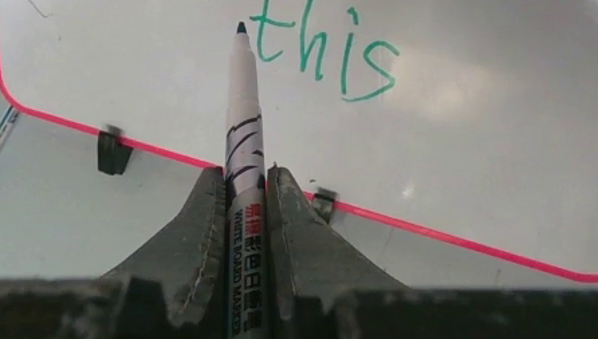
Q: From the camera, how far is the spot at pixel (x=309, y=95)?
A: 32.4 centimeters
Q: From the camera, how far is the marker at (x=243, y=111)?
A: 14.1 centimeters
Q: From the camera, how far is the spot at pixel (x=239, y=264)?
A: 11.1 centimeters
